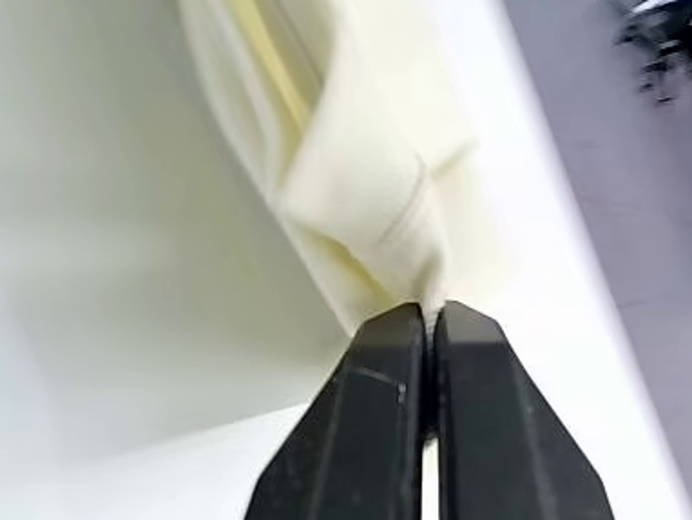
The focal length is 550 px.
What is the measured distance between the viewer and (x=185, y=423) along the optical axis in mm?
179

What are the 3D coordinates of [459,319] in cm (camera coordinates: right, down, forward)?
(1.6, 0.9, 7.8)

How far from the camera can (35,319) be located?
0.166m

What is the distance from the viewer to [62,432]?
6.29 inches

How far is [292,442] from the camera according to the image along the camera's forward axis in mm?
63

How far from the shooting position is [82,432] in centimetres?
16.2

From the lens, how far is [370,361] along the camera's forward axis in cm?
7.0

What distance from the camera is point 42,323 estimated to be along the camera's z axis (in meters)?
0.167

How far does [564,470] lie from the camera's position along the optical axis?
0.057 meters

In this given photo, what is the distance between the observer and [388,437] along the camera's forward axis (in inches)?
2.39
